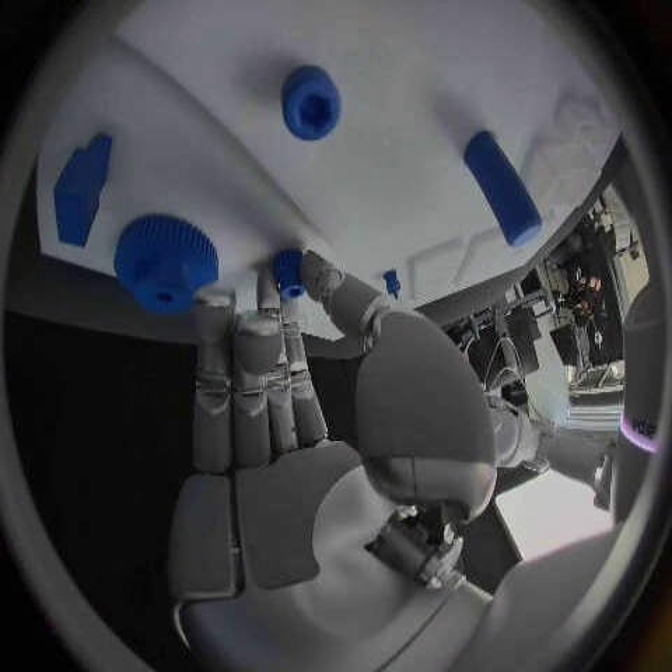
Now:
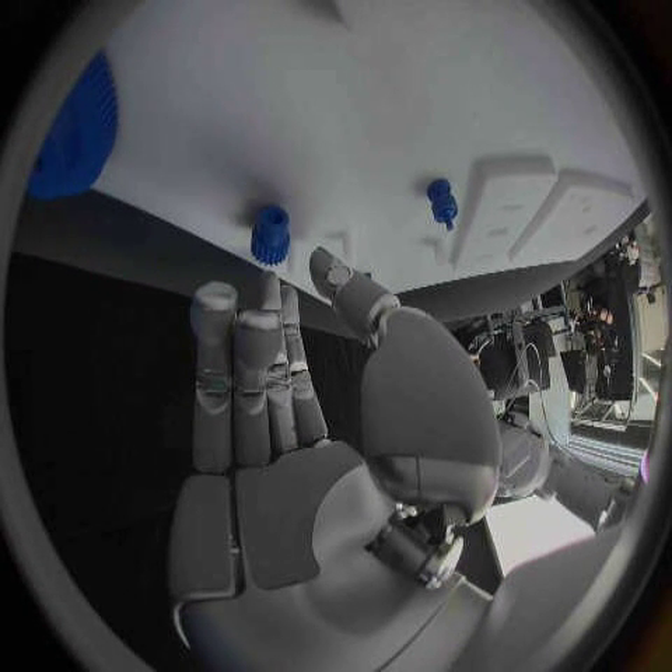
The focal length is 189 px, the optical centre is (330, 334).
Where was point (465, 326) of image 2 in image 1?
[452, 328]
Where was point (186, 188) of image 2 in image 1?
[246, 296]
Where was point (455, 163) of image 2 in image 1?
[397, 261]
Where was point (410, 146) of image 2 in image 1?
[370, 263]
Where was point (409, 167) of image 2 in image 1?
[370, 270]
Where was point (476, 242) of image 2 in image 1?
[424, 288]
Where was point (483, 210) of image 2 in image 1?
[421, 275]
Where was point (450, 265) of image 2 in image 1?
[412, 300]
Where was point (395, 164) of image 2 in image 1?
[362, 271]
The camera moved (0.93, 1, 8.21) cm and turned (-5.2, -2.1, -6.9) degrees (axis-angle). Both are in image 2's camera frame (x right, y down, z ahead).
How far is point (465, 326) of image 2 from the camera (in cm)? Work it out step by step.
Match in image 1: (452, 328)
Lens distortion: too large to triangulate
Depth by eye ≈ 133.9 cm
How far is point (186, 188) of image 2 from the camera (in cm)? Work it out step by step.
Match in image 1: (246, 296)
Lens distortion: too large to triangulate
Depth by eye ≈ 6.5 cm
